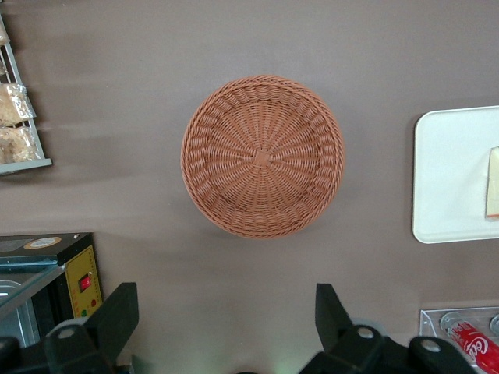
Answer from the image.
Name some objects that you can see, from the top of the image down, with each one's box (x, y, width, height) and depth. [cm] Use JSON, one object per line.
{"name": "round wicker basket", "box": [181, 76, 164, 162], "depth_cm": 57.9}
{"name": "white rectangular tray", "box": [412, 106, 87, 137], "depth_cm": 58.3}
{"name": "packaged bread", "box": [0, 126, 41, 38], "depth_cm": 55.6}
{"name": "black yellow toaster machine", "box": [0, 233, 102, 114], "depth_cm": 48.6}
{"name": "red soda bottle", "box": [441, 312, 58, 62], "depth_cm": 58.4}

